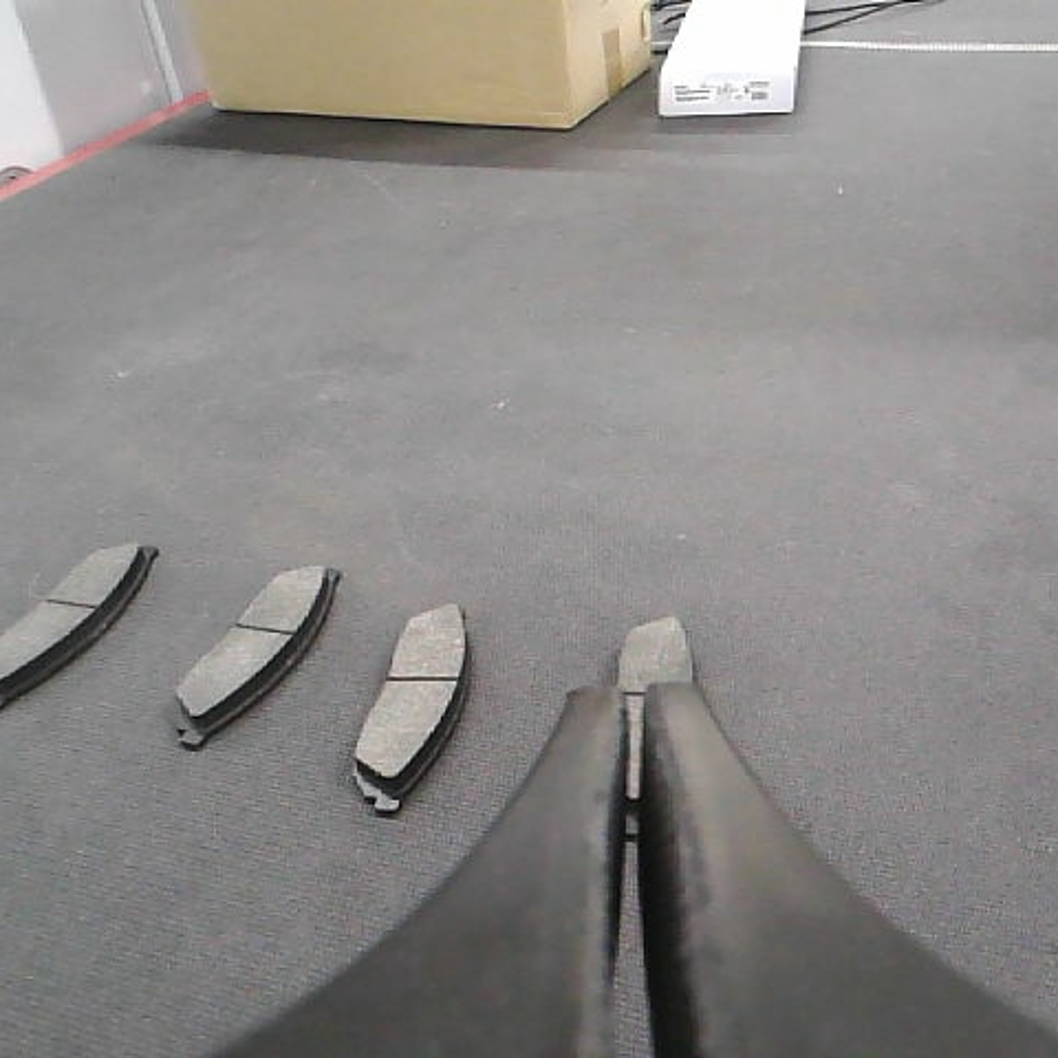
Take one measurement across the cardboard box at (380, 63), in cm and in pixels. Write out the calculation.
True size ≈ 50.4 cm
Edges: (203, 63), (649, 63)
Size in pixels = 649 - 203 = 446 px
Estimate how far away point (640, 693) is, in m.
0.460
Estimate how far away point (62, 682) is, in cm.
50.9
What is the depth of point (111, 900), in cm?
41.1
